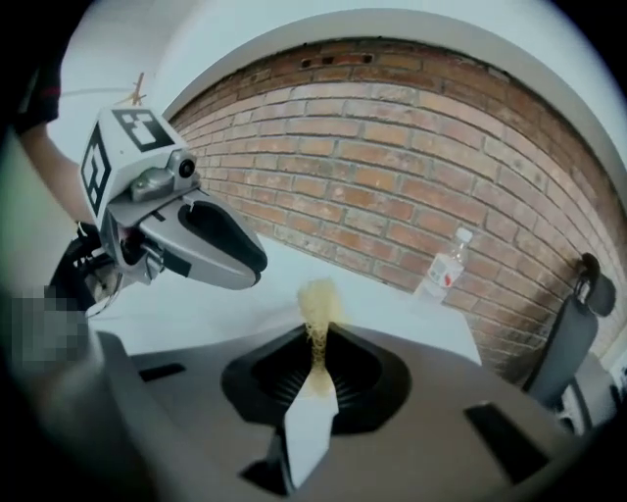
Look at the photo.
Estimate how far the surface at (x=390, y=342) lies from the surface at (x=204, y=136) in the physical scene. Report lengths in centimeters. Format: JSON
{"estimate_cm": 105.7}
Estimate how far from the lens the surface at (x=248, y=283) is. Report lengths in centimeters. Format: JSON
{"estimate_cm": 11.0}
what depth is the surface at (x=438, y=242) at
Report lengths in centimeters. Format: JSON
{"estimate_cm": 31.5}
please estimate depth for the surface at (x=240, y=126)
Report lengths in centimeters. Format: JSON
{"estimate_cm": 45.5}
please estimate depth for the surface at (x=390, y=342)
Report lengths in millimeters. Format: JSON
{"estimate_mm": 67}
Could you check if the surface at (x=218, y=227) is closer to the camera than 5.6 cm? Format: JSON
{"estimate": false}
